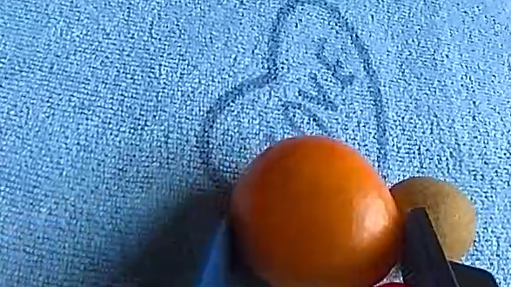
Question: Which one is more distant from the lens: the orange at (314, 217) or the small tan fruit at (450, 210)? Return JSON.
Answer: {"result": "small tan fruit"}

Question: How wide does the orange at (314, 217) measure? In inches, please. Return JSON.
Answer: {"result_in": 1.4}

